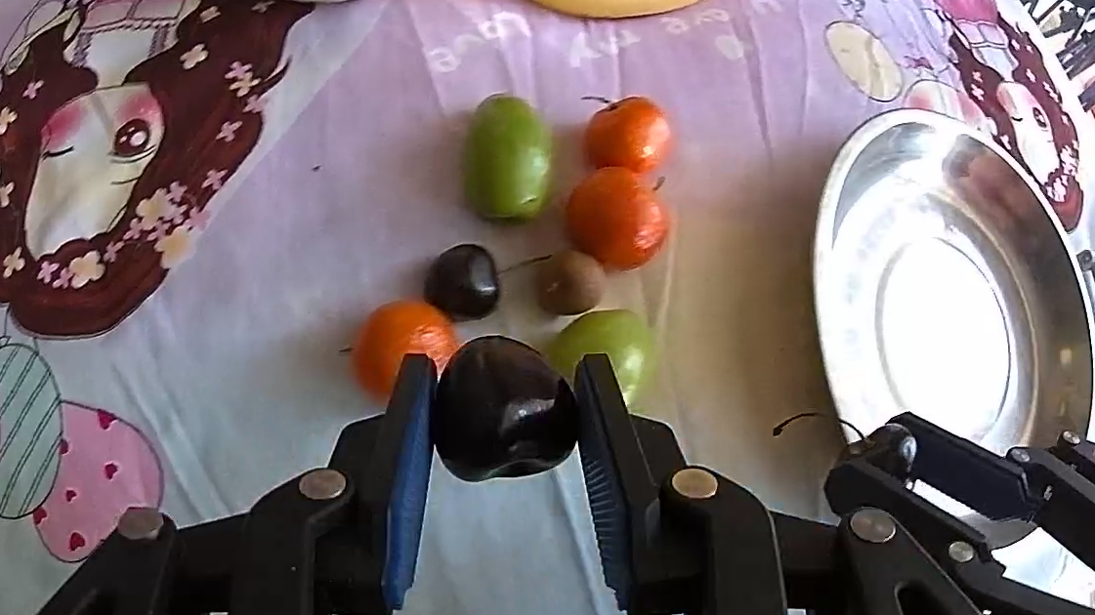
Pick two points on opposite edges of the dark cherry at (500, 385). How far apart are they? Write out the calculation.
True size ~ 2.8 cm
Endpoints: (496, 336), (510, 478)
Size in the image = sqrt((510 - 496)**2 + (478 - 336)**2) = 143 px
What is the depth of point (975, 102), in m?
0.307
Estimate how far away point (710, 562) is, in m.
0.062
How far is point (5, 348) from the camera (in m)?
0.187
